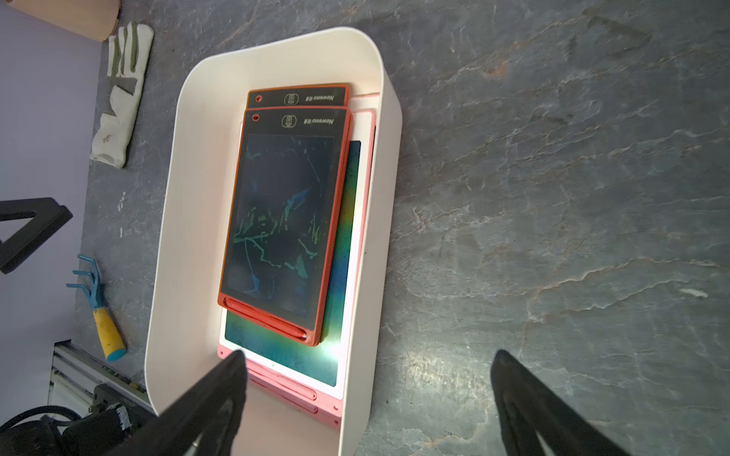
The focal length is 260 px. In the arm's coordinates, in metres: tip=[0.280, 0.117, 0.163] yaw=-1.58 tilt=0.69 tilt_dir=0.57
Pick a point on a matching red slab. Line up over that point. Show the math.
Matching red slab: pixel (296, 97)
Going straight down, the gripper lands at: (437, 297)
Error right in the picture ~ -0.145 m
Error up in the picture ~ 0.200 m
Picture right, in the arm's axes = (cos(yaw), sin(yaw)) = (cos(-1.58), sin(-1.58)) = (-0.009, -1.000)
Picture up, in the arm's axes = (-sin(yaw), cos(yaw)) = (1.000, -0.009)
Move = error right * picture right + error up * picture up = -0.145 * (-0.009, -1.000) + 0.200 * (1.000, -0.009) = (0.201, 0.143) m
New position = tip + move = (0.280, 0.117) + (0.201, 0.143) = (0.481, 0.260) m
Length of the move = sqrt(0.201**2 + 0.143**2) = 0.247 m
Lined up to begin with (within 0.02 m)? 0.247 >= 0.02, so no
